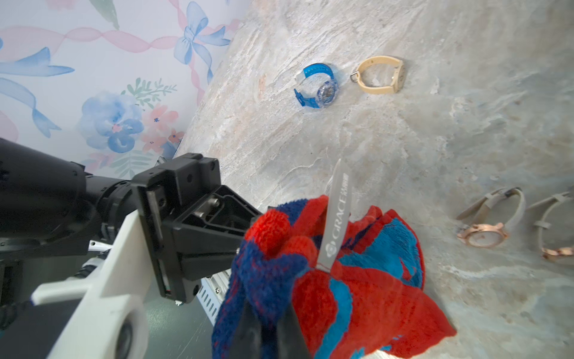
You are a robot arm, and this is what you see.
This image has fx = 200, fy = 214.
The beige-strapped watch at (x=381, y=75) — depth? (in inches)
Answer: Estimated at 12.4 in.
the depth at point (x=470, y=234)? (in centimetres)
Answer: 20.9 cm or so.
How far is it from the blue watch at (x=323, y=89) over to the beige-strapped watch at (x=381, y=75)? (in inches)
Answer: Close to 3.6 in.
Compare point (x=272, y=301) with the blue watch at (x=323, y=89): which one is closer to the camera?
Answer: Point (x=272, y=301) is closer.
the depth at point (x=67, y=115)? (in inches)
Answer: Close to 18.3 in.
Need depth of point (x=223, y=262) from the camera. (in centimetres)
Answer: Approximately 14.2 cm.
